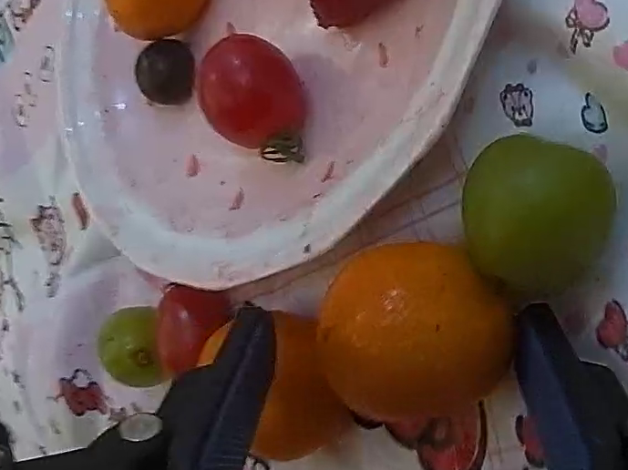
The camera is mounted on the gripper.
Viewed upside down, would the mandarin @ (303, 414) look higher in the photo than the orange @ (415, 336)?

Yes.

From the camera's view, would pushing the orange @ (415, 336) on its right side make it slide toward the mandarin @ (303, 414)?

Yes.

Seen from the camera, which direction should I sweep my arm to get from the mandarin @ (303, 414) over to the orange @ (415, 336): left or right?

Right.

